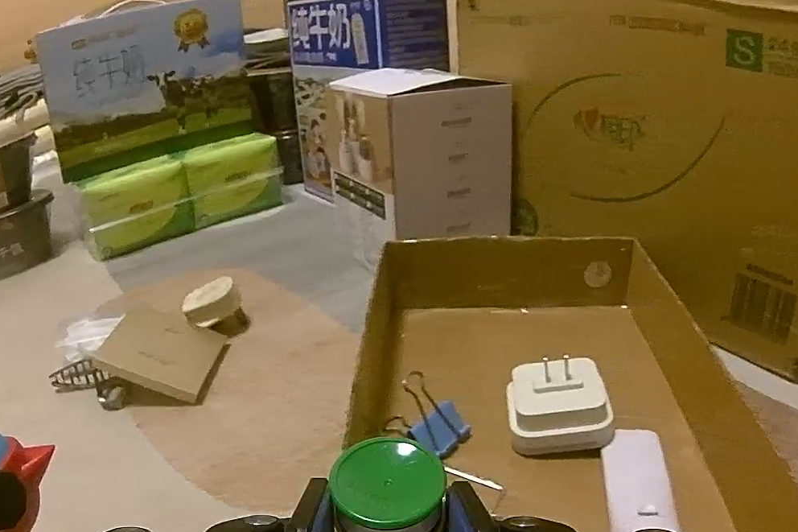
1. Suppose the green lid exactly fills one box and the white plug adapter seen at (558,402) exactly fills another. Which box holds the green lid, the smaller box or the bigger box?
the smaller box
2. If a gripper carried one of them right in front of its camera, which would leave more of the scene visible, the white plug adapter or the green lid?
the green lid
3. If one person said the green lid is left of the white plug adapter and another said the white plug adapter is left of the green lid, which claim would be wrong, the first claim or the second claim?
the second claim
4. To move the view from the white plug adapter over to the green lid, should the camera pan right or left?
left
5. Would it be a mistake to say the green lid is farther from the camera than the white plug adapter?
yes
